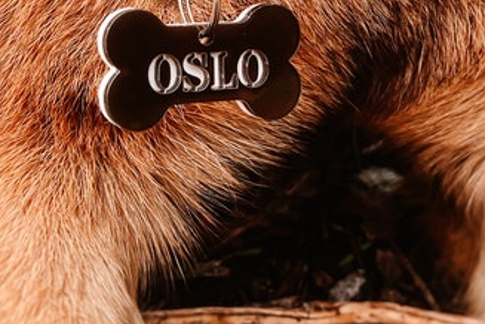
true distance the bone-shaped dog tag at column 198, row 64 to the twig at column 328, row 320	8.3 cm
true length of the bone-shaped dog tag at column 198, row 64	3.6 cm
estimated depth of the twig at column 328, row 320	29.2 cm
